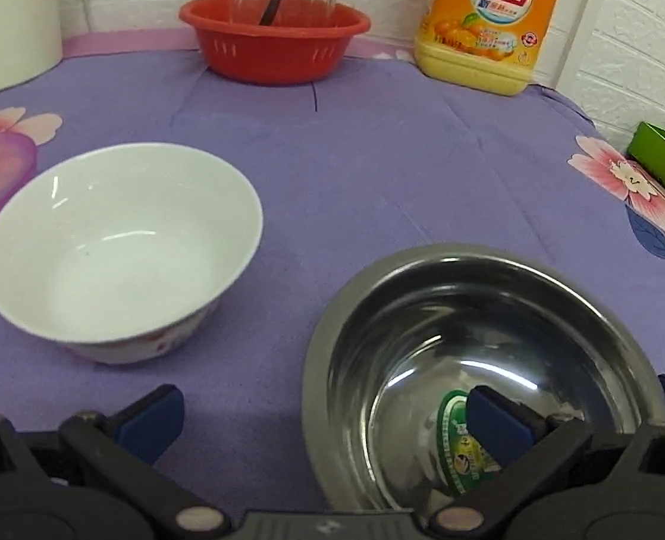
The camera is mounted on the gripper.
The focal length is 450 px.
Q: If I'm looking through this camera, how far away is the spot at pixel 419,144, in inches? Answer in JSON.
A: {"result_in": 13.1}
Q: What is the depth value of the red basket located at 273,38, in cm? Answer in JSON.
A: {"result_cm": 32.6}
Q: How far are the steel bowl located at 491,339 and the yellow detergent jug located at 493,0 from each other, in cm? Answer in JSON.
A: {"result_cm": 39.0}
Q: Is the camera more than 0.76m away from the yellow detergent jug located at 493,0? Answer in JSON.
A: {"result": false}
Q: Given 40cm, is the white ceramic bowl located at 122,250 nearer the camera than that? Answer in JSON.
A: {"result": true}
